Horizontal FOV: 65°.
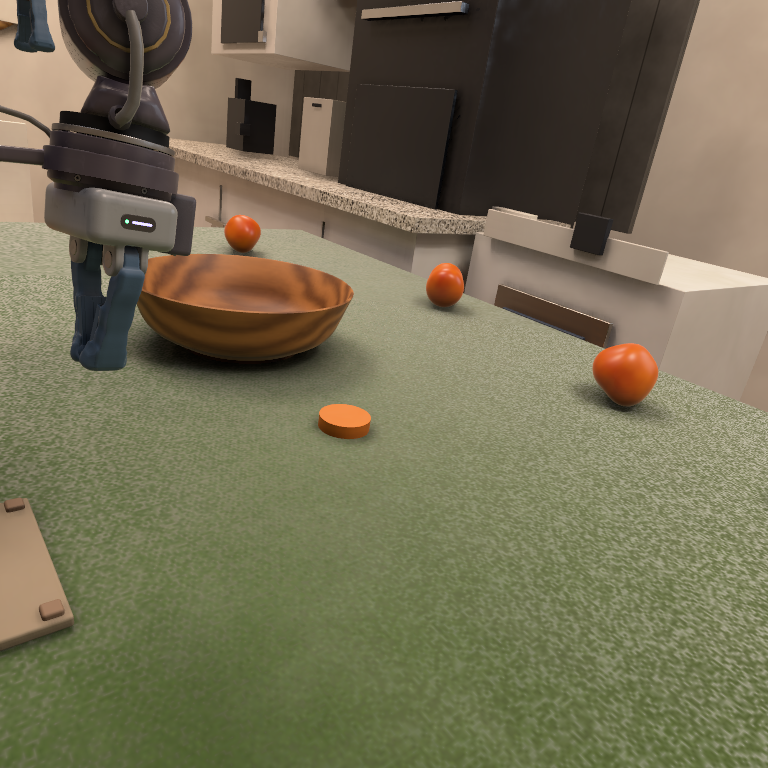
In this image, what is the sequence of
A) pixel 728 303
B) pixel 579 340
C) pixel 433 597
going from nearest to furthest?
pixel 433 597 < pixel 579 340 < pixel 728 303

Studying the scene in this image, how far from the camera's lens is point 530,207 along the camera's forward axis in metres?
1.89

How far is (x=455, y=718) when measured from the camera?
33.9cm

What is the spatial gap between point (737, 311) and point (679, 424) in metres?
0.84

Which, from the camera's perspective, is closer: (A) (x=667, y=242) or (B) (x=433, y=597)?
(B) (x=433, y=597)

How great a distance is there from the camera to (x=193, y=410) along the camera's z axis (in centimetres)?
63.8

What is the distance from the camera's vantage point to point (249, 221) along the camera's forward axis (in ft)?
4.48

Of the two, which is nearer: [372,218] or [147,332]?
[147,332]

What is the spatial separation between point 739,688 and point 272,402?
49.6 cm

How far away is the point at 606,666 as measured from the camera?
0.39 metres

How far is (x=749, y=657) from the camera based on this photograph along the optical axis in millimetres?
416

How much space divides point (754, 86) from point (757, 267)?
68.6 centimetres

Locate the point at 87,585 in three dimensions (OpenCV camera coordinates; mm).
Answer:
(-194, 132, 391)

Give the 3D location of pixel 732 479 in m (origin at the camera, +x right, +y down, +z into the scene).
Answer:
(0.389, 0.107, 0.668)

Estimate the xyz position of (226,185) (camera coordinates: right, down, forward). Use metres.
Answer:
(-0.635, -0.801, 2.415)

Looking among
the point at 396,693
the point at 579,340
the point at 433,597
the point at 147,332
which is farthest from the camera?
the point at 579,340

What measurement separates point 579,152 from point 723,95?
936 mm

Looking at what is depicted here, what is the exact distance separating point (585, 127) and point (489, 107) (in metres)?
0.46

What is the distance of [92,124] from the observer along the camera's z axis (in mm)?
307

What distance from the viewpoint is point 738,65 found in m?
2.33

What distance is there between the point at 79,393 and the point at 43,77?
9.949 ft

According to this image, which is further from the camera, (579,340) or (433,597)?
(579,340)

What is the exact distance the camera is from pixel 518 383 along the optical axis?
0.85 m
